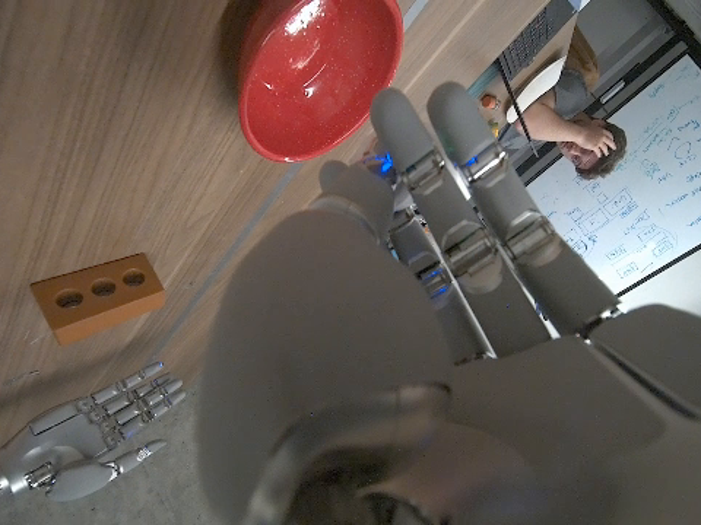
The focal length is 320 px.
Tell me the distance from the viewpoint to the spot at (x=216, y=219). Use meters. 0.456 m, roughly.
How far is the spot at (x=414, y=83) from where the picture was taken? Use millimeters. Somewhere near 469 mm.
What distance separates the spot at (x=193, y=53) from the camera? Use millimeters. Roughly 266 mm.
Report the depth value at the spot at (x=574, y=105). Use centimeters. About 121.2 cm from the camera.
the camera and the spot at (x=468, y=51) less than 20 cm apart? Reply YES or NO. NO.
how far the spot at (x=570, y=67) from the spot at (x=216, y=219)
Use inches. About 55.9 in.
